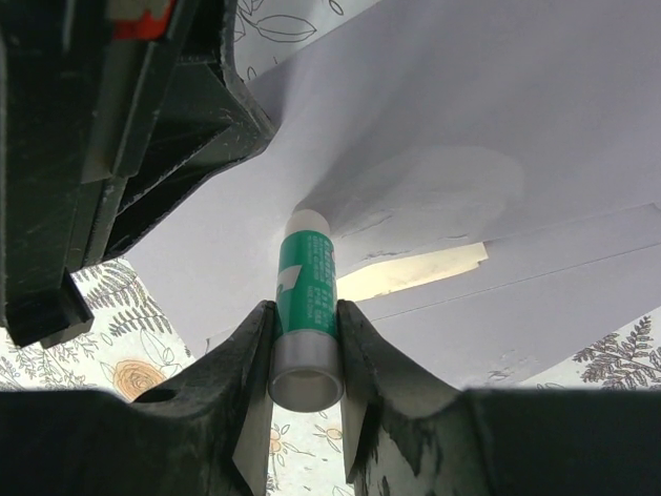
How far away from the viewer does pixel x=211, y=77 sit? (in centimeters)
approximately 10.4 centimeters
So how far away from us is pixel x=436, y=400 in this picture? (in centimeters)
approximately 6.9 centimeters
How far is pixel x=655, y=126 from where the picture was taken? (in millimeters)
approximately 144 millimeters
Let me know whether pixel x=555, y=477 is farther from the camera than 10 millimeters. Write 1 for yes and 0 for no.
1
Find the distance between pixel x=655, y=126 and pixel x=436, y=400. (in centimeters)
approximately 12.8 centimeters
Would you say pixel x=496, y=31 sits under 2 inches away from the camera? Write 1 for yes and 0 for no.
0
